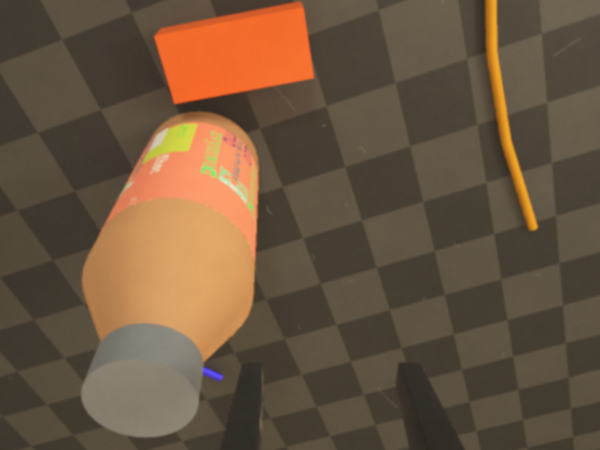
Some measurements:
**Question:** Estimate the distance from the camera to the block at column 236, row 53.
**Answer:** 21.3 cm

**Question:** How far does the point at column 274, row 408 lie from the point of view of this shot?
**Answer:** 35.6 cm

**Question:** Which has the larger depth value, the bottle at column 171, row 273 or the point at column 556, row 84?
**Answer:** the point at column 556, row 84

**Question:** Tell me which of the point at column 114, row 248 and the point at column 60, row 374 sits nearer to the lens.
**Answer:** the point at column 114, row 248

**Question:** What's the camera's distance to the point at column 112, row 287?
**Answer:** 14.8 cm

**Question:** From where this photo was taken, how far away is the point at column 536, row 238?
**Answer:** 29.3 cm

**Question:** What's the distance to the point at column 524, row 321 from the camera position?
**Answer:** 32.6 cm

